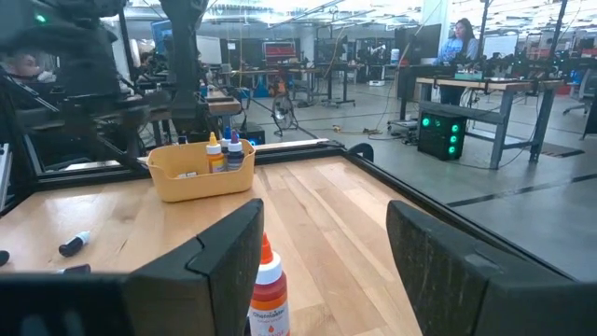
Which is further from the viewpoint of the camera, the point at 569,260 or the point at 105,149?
the point at 569,260

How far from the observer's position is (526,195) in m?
2.52

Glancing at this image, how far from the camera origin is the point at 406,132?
4.16 metres

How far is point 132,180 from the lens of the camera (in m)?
0.70

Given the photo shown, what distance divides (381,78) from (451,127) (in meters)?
1.90

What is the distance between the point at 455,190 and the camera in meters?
2.65

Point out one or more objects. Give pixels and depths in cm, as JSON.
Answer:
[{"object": "red-capped bottle", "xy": [268, 289], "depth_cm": 24.0}]

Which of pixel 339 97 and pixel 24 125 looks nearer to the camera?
pixel 24 125

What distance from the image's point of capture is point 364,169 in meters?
0.72

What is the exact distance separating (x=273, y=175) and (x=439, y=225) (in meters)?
0.63

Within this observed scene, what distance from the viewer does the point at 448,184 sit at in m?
2.78

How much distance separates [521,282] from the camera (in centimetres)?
5.4

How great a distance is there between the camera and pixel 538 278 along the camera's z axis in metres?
0.06

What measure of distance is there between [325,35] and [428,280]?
5100 millimetres

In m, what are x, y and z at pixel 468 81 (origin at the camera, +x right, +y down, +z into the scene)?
(1.676, -0.831, 2.940)

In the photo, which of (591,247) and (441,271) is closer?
(441,271)

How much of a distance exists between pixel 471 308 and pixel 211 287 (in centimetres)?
5.3

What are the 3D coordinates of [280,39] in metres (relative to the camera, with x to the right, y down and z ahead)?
(-0.279, -1.950, 4.634)
